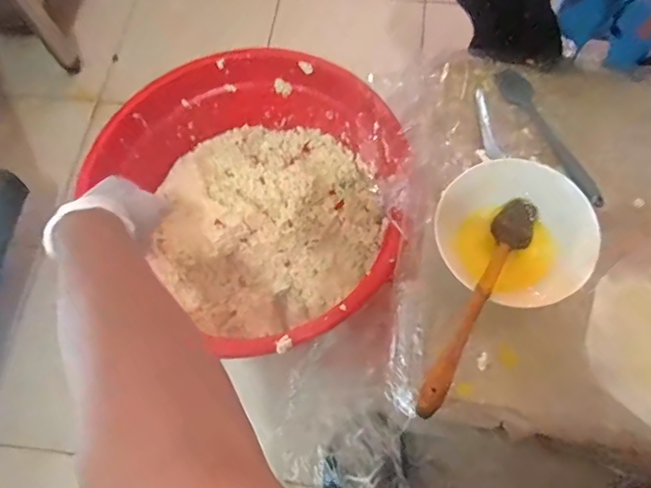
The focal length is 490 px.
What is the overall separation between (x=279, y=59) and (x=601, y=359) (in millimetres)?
556

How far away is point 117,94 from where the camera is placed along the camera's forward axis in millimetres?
991

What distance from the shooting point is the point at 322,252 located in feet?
2.492

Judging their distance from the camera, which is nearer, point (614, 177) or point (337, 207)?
point (614, 177)

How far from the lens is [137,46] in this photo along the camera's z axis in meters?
1.026

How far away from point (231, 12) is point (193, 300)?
65.2 cm

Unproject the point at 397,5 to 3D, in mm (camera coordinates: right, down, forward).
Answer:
(145, -475, 972)

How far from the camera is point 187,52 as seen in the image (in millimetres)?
1033

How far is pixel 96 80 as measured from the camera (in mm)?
992

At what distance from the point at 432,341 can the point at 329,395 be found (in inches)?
8.64

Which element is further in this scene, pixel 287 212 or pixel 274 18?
pixel 274 18

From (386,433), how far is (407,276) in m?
0.181

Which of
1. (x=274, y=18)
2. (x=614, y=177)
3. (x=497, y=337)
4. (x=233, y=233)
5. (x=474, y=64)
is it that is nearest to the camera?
(x=497, y=337)

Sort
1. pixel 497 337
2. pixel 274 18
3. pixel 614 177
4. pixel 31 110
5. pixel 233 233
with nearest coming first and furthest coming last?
pixel 497 337 < pixel 614 177 < pixel 233 233 < pixel 31 110 < pixel 274 18

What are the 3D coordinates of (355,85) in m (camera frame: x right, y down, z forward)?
(0.042, -0.221, 0.684)

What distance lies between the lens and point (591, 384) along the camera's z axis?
0.461m

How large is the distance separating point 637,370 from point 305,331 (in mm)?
338

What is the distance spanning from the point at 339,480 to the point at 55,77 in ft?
2.927

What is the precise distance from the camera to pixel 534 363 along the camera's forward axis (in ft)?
1.548

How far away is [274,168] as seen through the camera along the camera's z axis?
79.3 centimetres

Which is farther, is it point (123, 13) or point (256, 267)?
point (123, 13)

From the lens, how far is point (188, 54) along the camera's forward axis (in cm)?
102.8

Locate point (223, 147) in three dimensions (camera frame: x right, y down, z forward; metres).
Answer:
(-0.163, -0.156, 0.796)
